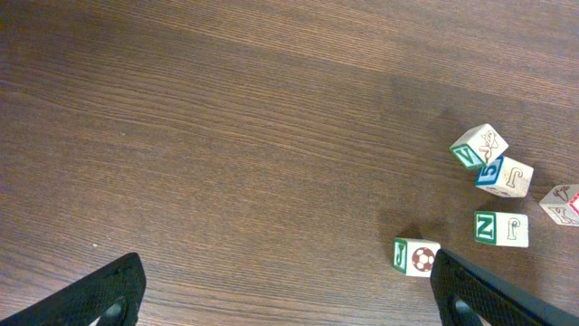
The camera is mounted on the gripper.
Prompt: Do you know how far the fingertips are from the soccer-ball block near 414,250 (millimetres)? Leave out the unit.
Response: 203

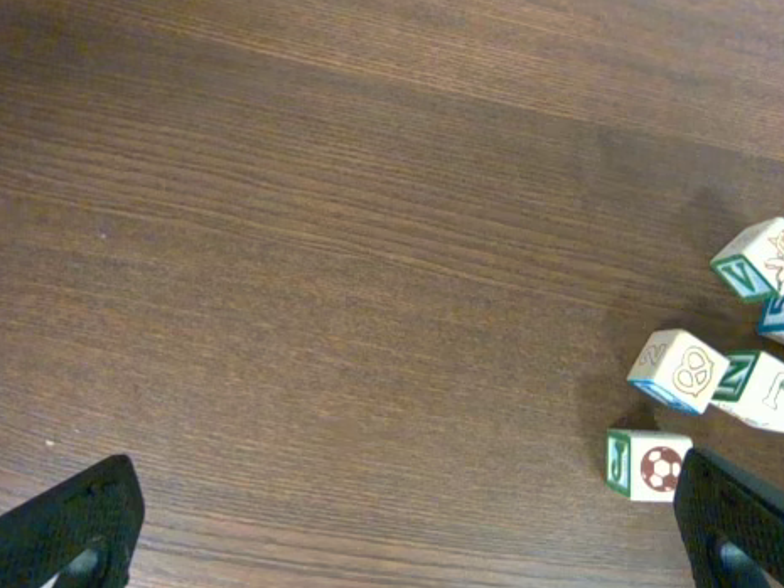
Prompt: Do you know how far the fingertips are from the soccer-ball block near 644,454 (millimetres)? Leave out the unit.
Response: 203

